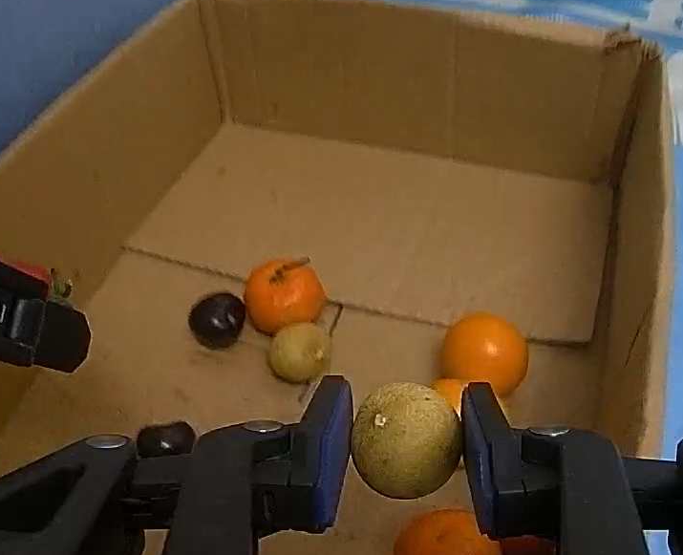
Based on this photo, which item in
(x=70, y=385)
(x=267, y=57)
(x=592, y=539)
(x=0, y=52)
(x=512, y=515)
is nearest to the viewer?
(x=592, y=539)

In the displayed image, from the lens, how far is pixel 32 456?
1.027 feet

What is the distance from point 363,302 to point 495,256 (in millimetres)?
77

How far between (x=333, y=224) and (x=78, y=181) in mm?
146

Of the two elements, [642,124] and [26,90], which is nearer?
[642,124]

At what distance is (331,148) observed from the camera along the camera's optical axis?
46.0 centimetres

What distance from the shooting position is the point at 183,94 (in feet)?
1.427

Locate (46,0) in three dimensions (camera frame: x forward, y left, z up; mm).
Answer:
(415, 197, 176)

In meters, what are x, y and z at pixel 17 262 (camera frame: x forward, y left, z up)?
(0.325, 0.158, 0.005)

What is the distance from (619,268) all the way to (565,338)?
4.5 cm

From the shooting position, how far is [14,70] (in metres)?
0.376

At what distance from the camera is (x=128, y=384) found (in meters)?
0.343

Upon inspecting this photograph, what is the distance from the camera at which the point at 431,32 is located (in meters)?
0.389

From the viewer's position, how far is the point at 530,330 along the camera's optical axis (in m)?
0.342

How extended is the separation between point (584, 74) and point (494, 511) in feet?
1.078

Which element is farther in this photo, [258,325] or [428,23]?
[428,23]

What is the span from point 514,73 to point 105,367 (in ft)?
0.896

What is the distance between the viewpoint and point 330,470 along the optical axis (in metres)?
0.107

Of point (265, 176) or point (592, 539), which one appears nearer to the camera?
point (592, 539)

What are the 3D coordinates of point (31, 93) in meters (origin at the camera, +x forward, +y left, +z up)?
(0.379, 0.182, 0.103)

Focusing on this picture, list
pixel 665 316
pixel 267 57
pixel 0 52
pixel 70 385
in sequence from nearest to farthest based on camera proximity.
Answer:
1. pixel 665 316
2. pixel 70 385
3. pixel 0 52
4. pixel 267 57

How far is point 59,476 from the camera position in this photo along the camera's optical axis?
0.088 meters

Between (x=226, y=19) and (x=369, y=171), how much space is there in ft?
0.439
